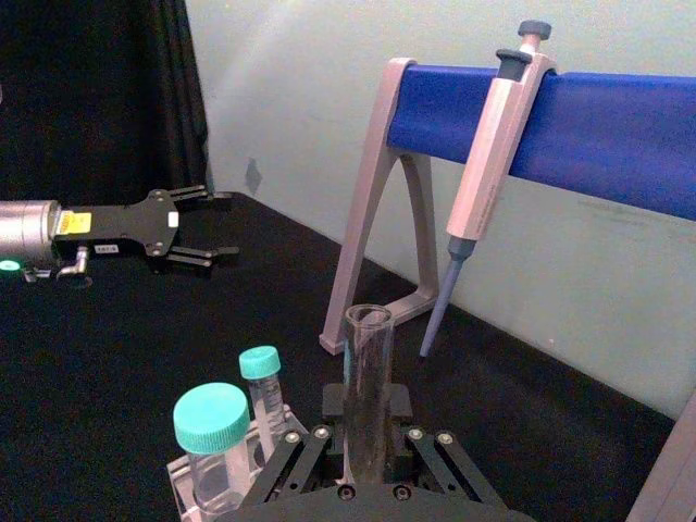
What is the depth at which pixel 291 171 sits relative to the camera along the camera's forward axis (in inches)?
29.06

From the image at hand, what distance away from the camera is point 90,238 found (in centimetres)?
35.5

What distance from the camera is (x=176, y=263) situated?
1.195ft

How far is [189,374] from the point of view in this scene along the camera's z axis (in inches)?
15.88

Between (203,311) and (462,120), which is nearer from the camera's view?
(462,120)

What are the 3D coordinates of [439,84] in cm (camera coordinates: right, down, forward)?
(7.2, -13.6, 32.8)

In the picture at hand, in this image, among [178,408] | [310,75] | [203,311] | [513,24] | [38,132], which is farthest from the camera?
[38,132]

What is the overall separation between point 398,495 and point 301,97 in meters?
0.64

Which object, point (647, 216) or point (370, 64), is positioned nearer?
point (647, 216)

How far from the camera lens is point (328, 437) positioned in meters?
0.13

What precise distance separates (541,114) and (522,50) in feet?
0.13

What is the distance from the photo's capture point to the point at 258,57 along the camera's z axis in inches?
28.26

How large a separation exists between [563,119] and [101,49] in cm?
89.1

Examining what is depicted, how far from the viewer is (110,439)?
0.34m

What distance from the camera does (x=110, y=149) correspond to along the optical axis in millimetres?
893

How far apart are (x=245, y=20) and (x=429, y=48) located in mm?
409

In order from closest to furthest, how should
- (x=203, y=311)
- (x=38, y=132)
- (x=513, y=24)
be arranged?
(x=513, y=24)
(x=203, y=311)
(x=38, y=132)

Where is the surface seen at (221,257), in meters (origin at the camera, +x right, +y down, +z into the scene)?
(-0.108, -0.004, 0.371)

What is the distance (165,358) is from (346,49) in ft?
1.42

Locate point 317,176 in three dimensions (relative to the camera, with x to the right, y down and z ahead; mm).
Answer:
(-46, -135, 685)

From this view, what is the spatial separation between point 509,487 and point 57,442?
346 millimetres

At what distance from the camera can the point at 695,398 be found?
0.700 ft

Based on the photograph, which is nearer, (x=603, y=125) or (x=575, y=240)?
(x=603, y=125)
